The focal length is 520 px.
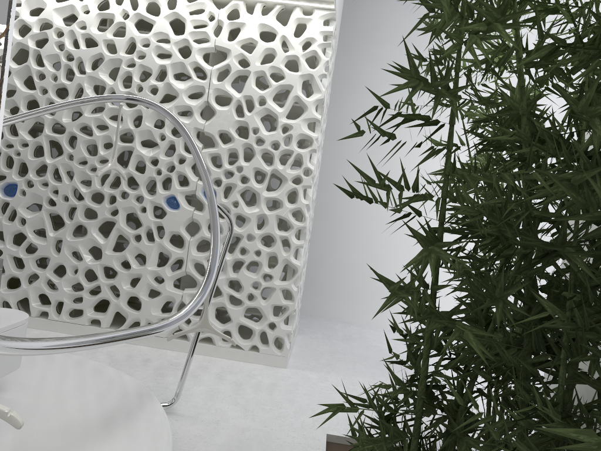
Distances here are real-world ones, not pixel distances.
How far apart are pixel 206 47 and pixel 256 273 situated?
6.60 feet

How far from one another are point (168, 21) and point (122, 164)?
1.69 metres

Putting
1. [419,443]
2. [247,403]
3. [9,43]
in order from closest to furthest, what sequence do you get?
1. [419,443]
2. [9,43]
3. [247,403]

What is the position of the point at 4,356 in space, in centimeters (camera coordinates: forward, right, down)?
(271, -154, 68)

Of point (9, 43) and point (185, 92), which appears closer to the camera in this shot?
point (9, 43)

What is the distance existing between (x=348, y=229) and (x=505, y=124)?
482 cm

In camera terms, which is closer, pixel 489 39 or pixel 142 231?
pixel 489 39

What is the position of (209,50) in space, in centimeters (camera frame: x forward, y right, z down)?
(455, -80, -153)

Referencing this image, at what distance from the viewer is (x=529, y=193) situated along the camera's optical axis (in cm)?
176

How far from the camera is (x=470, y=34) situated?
1.39 metres

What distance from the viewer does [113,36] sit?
465cm

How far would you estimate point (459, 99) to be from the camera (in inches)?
85.4

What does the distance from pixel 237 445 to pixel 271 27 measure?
3.32 metres

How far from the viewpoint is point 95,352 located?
4.29 metres

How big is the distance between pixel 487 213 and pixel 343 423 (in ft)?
7.65

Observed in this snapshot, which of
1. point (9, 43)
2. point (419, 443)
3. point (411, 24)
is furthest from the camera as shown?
point (411, 24)

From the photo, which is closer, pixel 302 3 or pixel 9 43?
pixel 9 43

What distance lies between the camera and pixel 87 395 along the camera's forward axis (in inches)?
121

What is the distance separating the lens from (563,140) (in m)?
1.69

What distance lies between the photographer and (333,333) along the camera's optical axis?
239 inches

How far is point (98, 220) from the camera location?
4.63 m

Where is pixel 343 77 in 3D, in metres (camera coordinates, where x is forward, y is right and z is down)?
(6.68, 0.55, -1.90)

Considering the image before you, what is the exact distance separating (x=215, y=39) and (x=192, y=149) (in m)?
1.47
